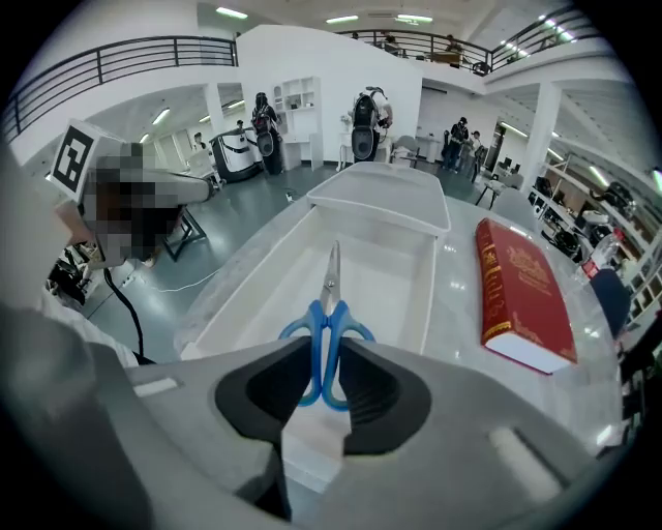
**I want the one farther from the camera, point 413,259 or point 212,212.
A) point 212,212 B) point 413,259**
A) point 212,212

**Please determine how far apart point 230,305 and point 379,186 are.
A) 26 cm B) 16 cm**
A) 26 cm

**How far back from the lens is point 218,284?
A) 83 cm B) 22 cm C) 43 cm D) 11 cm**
B) 22 cm

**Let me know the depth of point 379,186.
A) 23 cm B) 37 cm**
A) 23 cm

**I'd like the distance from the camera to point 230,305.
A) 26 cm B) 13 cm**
B) 13 cm

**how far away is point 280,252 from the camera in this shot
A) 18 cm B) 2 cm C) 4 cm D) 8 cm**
A) 18 cm

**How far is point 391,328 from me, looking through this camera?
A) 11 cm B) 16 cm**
B) 16 cm

